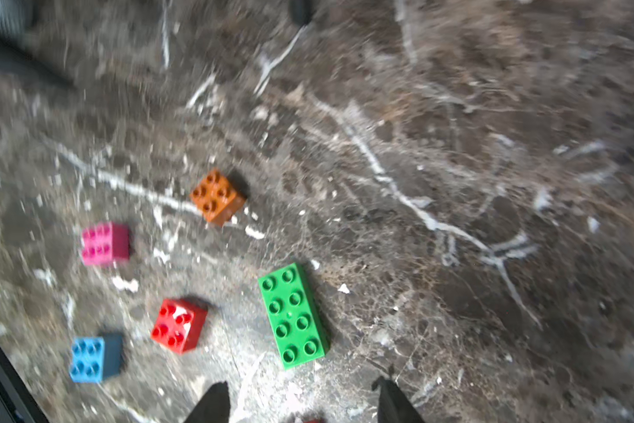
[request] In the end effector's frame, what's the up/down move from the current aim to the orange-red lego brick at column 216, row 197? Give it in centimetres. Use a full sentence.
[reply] The up/down offset of the orange-red lego brick at column 216, row 197 from the tool axis, in the tool frame, is 0.3 cm up.
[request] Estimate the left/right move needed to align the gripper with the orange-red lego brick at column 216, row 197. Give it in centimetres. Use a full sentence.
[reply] Relative to the jaws, the side-to-side position of the orange-red lego brick at column 216, row 197 is 6.9 cm to the left.
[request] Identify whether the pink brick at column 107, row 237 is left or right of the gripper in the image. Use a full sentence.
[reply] Aligning the TCP with the pink brick at column 107, row 237 requires a shift to the left.
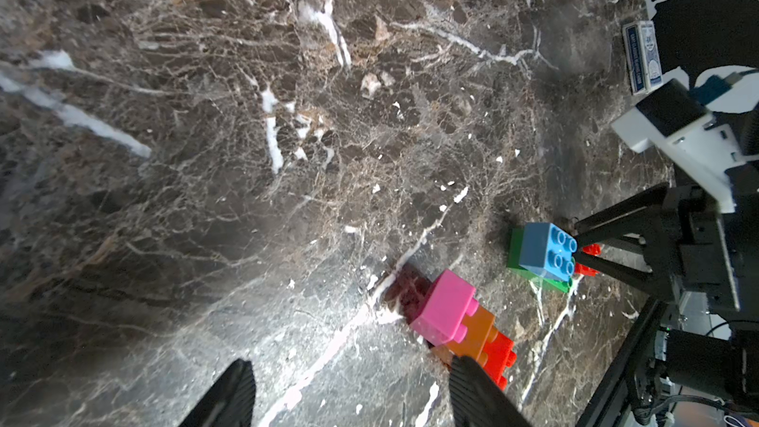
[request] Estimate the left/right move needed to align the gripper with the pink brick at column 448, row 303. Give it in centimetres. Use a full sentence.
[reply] Relative to the jaws, the side-to-side position of the pink brick at column 448, row 303 is 5.6 cm to the right.
